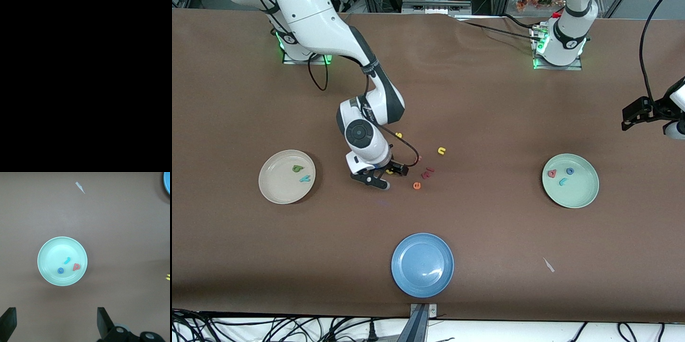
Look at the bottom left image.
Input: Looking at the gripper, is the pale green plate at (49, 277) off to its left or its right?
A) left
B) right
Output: A) left
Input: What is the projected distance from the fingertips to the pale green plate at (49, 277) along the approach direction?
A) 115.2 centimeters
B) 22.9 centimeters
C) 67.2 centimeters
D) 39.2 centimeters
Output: D) 39.2 centimeters
